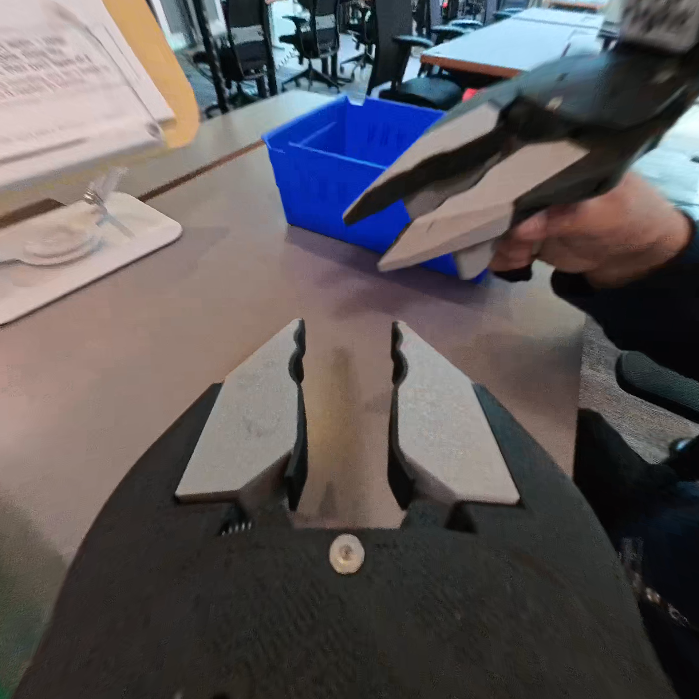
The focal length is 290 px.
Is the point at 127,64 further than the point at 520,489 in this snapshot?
Yes

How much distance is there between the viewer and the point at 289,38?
3044 mm

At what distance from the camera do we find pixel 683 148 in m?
2.83

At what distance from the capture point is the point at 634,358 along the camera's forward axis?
38.2 cm

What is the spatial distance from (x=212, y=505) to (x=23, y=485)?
0.24 metres

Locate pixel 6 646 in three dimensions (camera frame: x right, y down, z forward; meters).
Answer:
(-0.180, 0.156, 0.154)

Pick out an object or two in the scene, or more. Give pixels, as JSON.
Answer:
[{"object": "blue divided bin", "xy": [340, 151]}]

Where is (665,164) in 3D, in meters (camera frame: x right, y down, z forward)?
(2.795, -1.635, 2.595)

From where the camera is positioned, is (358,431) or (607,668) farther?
(358,431)

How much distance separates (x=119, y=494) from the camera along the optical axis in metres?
0.06

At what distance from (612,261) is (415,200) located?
0.14 metres

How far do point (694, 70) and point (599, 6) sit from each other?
6.17 m

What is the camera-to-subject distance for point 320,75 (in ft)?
11.33

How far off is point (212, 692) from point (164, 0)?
1.01m

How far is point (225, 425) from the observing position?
0.256 feet

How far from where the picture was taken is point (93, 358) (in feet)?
0.86

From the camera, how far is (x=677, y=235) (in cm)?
18.2

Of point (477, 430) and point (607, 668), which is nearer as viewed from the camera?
point (607, 668)
